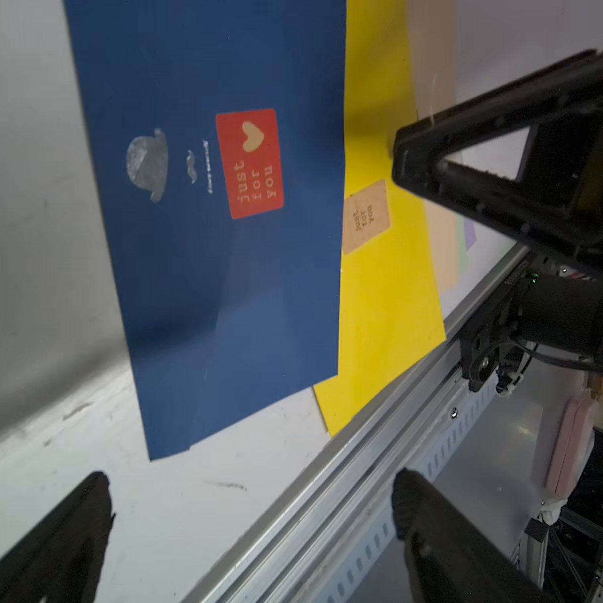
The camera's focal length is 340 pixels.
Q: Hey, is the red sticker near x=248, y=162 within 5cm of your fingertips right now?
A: no
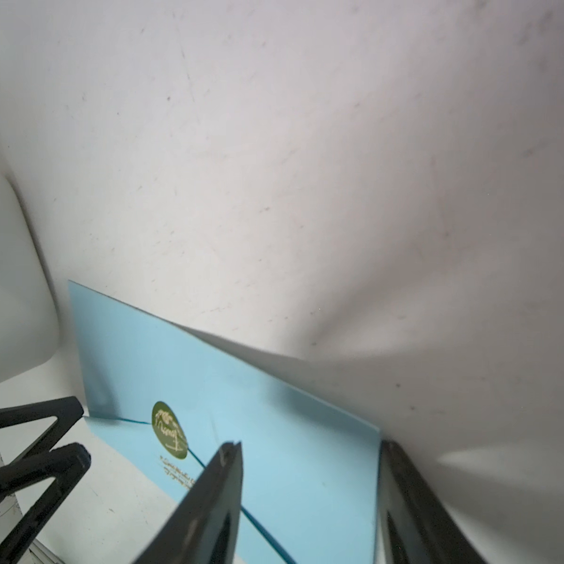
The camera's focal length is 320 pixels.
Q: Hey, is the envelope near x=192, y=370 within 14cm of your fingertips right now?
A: yes
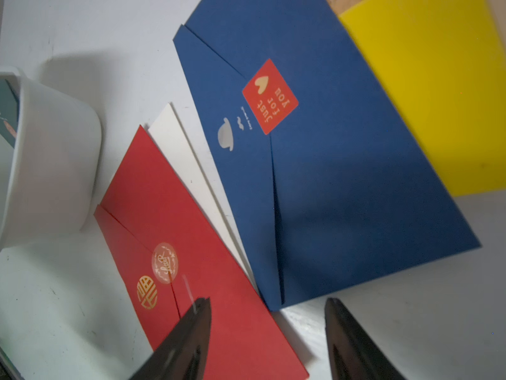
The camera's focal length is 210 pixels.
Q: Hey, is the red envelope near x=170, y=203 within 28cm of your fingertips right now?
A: yes
